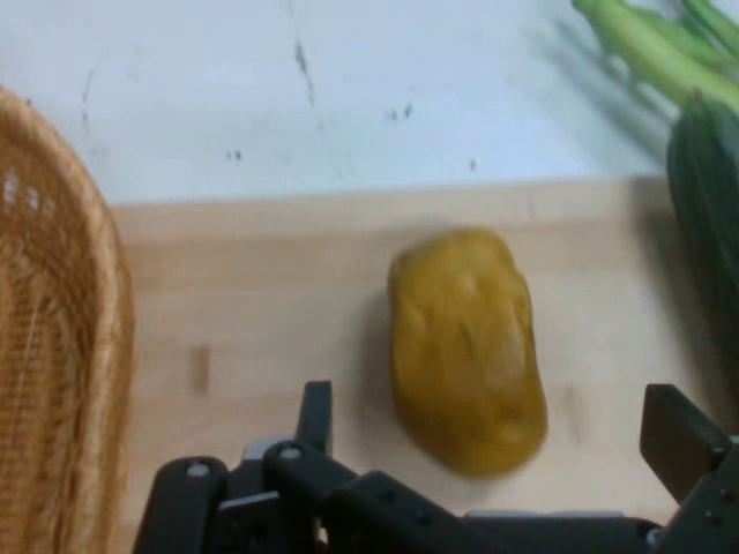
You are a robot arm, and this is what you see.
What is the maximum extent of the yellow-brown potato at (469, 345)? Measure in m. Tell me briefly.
Around 0.089 m long.
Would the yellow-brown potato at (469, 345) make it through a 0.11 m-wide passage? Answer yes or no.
yes
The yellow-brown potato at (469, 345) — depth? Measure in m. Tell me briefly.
About 0.237 m.
